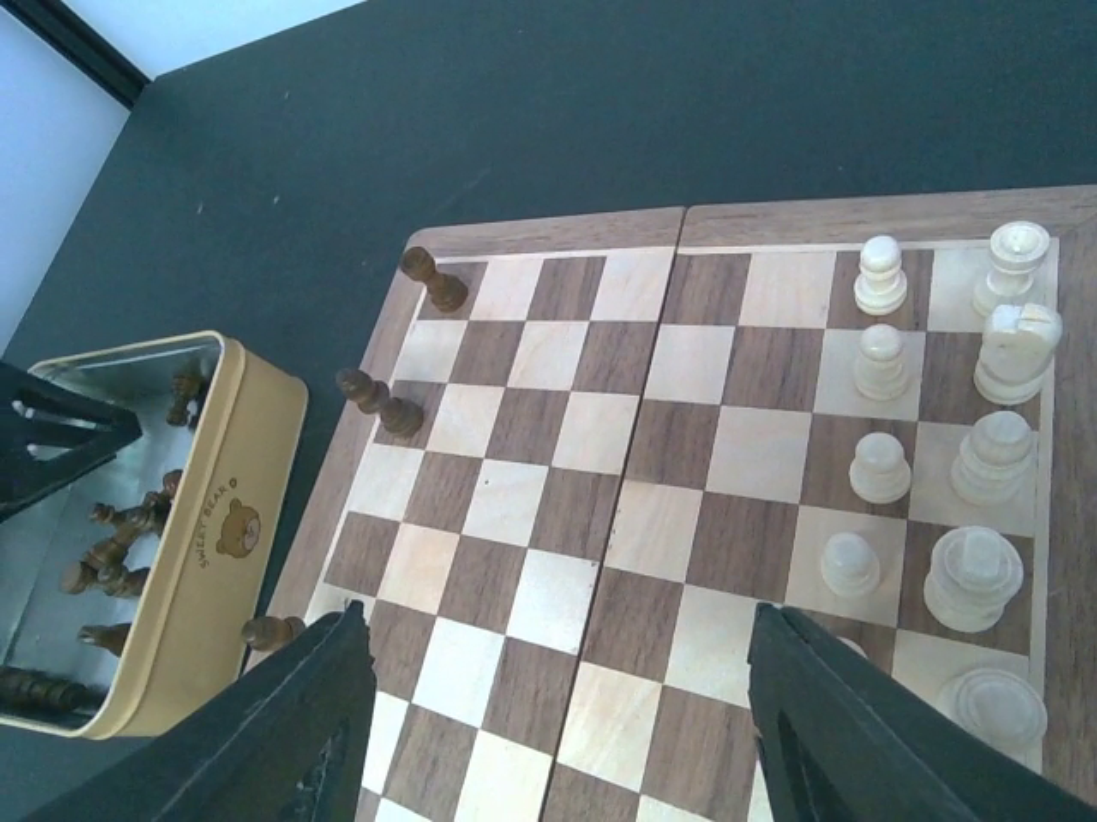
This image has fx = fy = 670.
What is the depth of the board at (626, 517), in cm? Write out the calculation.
Real size ≈ 26.6 cm
Edges: (302, 531), (1054, 499)
Size in pixels = √((1054 − 302)² + (531 − 499)²) = 753 px
Depth = focal length × real size / size in pixels = 670 × 26.6 / 753 = 23.7 cm
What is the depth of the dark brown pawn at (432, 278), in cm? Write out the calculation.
Real size ≈ 3.4 cm
Edges: (406, 251), (460, 306)
Size in pixels = √((460 − 406)² + (306 − 251)²) = 77 px
Depth = focal length × real size / size in pixels = 670 × 3.4 / 77 = 29.6 cm
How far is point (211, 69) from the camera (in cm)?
60.1
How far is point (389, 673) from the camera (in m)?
0.242
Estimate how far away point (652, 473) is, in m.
0.228
